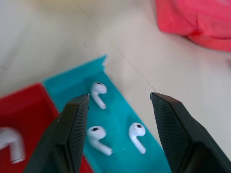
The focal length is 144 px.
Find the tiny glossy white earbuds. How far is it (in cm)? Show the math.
Position in the image: (137, 132)
Opposite edges: (136, 122), (137, 148)
Span in the image = √((137 - 136)² + (148 - 122)²) = 26 px
Physical span ≈ 3.0 cm
Depth = focal length · physical span / span in the image = 144 · 3.0 / 26 = 16.6 cm
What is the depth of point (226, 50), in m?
0.324
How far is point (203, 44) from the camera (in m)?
0.317
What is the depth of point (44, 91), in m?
0.151
